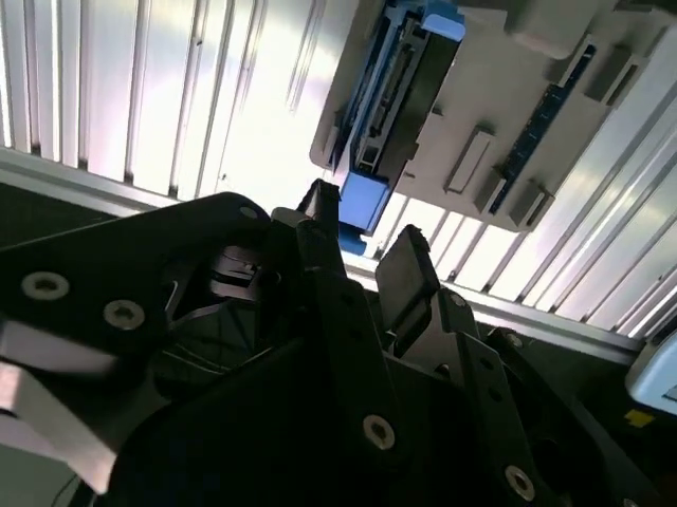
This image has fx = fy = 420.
camera range to the spot at (284, 358):
0.080m.
camera range to the spot at (676, 154):
0.349m.
camera range to the spot at (276, 433):
0.066m.
camera range to the spot at (380, 26):
0.275m.
camera range to the spot at (24, 175):
0.368m.
camera range to the spot at (600, 151):
0.349m.
